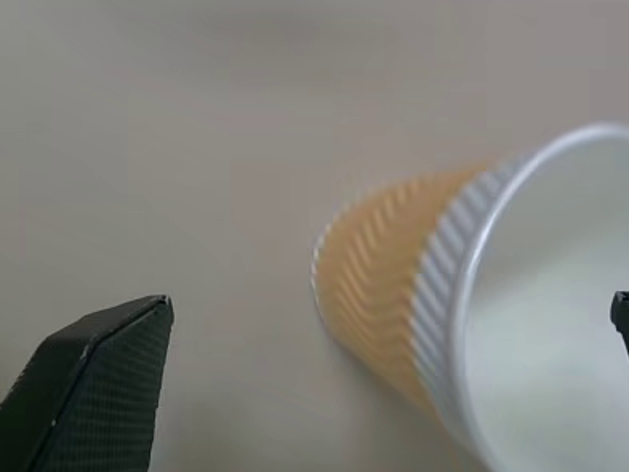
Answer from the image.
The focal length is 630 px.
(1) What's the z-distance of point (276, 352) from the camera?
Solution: 0.190 m
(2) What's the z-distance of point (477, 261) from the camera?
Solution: 0.130 m
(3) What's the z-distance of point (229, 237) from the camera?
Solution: 0.183 m
